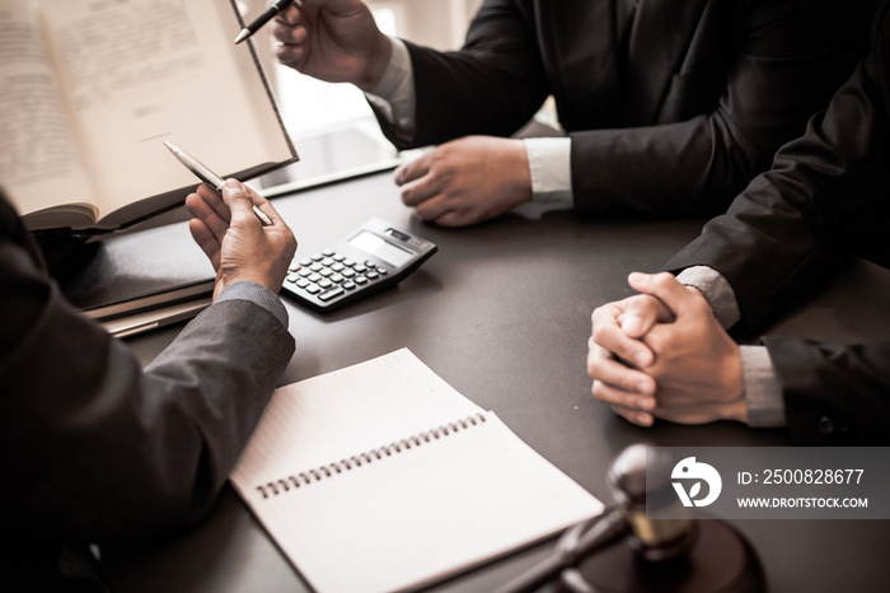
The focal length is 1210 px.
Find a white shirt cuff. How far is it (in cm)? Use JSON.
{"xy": [397, 89], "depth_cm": 114.0}
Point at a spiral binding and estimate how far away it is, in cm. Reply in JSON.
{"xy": [366, 457], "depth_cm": 75.0}
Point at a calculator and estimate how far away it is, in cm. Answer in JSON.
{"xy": [356, 266], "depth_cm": 95.0}
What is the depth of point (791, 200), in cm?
91.0
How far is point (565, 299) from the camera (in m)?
0.902
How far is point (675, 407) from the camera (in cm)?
77.3
